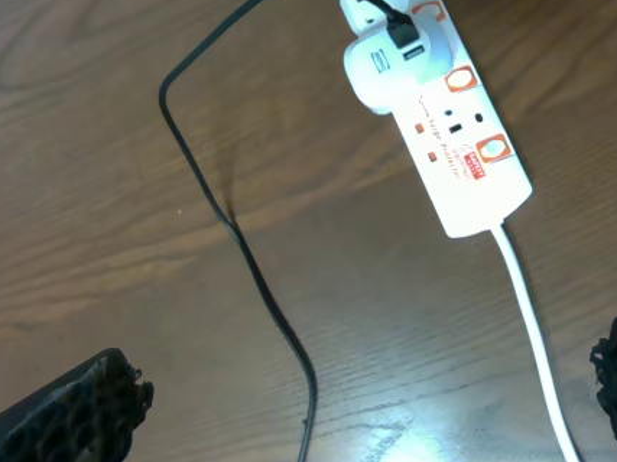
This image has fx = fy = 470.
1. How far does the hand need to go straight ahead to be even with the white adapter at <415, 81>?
Around 233 millimetres
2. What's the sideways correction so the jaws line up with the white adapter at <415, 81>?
40 millimetres right
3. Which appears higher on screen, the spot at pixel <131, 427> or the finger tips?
The finger tips
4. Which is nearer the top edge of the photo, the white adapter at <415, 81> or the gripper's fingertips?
The white adapter at <415, 81>
